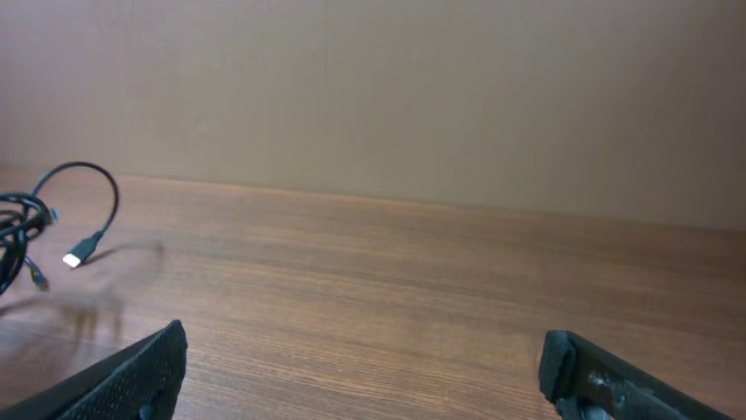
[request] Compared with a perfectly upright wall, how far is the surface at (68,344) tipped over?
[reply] ~90 deg
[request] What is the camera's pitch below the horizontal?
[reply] ~26 deg
